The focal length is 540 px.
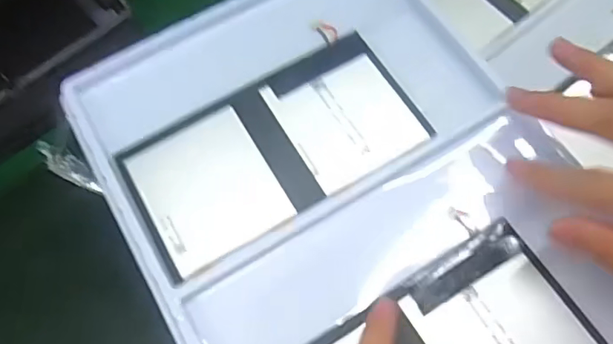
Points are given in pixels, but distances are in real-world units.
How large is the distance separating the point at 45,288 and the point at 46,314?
2.3 centimetres

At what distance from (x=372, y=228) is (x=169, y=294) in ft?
0.384

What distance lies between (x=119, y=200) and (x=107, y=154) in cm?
3.2

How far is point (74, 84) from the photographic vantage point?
0.347 m

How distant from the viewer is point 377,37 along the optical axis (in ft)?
1.192

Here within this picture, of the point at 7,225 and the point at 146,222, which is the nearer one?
the point at 146,222

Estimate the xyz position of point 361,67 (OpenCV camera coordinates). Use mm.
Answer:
(35, -68, 353)

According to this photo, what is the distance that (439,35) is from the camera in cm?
36.1

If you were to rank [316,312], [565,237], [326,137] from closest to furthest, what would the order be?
[565,237]
[316,312]
[326,137]

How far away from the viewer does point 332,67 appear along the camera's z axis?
13.88 inches

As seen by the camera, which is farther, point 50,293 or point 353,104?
point 50,293

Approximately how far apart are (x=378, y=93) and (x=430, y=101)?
0.033 meters

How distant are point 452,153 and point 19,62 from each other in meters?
0.389

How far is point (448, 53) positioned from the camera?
0.353 m

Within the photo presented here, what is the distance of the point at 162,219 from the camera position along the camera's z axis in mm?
313

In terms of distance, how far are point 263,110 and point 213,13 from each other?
0.268ft

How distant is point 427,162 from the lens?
0.322m

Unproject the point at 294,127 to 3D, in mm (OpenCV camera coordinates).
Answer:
(-7, -27, 333)

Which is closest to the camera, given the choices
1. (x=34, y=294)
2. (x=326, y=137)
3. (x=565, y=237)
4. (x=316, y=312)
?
(x=565, y=237)

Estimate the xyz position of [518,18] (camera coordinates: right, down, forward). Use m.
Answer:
(0.187, -0.135, 0.479)

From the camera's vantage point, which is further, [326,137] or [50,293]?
[50,293]

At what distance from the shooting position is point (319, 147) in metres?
0.328

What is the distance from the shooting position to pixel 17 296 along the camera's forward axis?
45.9cm
